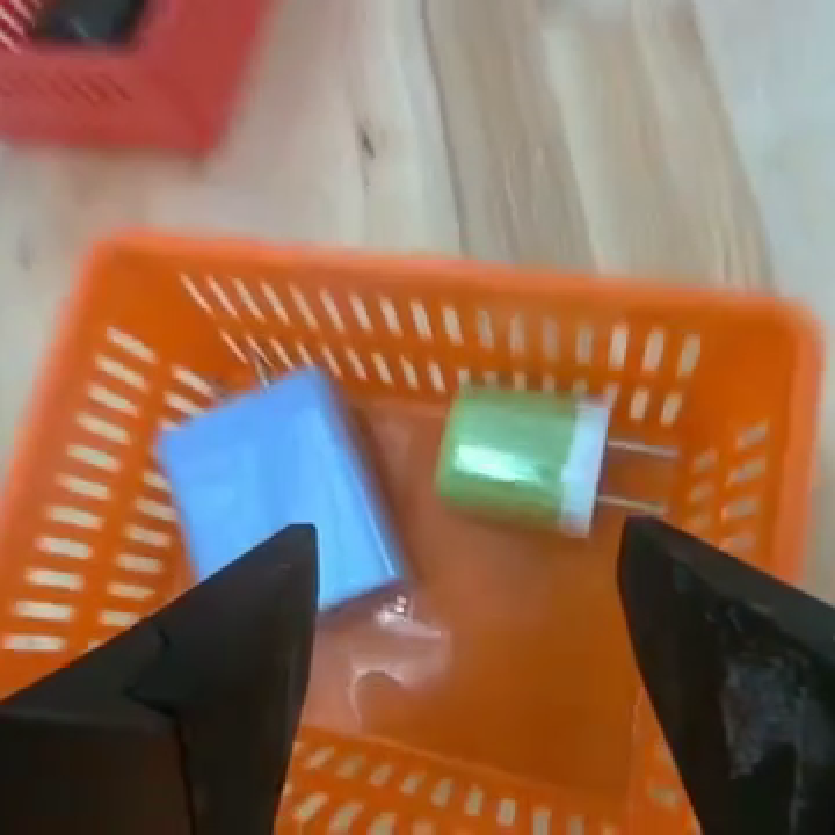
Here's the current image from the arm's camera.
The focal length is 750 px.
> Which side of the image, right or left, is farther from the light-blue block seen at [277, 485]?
right
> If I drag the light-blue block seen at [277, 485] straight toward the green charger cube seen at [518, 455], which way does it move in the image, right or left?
right
